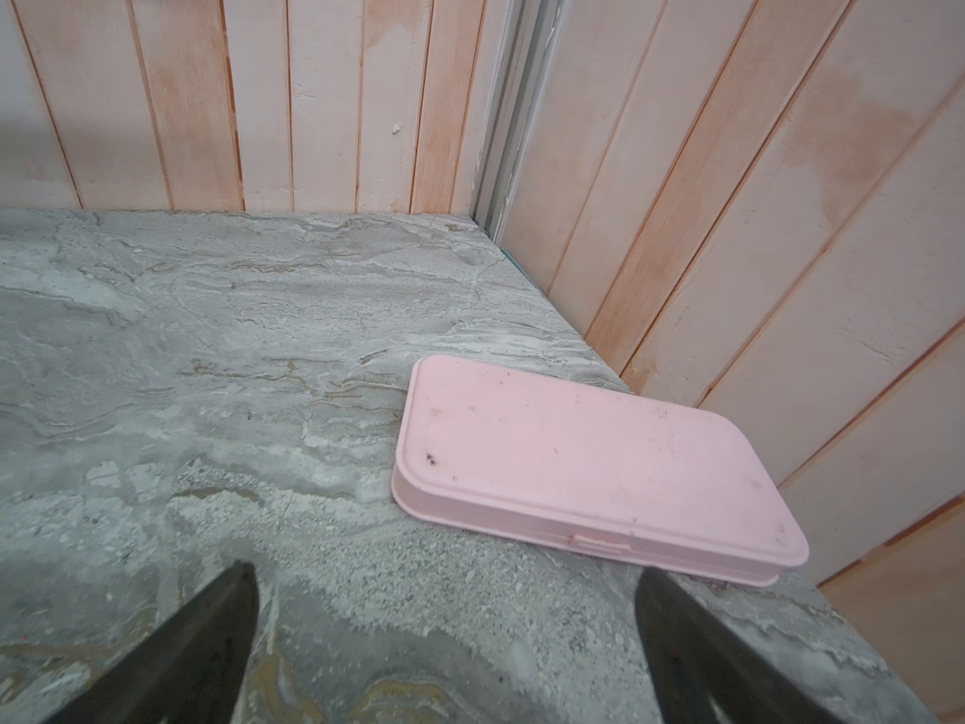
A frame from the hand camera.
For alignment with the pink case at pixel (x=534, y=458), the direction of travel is right.
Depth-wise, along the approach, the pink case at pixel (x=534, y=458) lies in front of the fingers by 3.9 inches.
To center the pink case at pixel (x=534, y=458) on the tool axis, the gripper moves 1.7 inches right and 1.8 inches down.
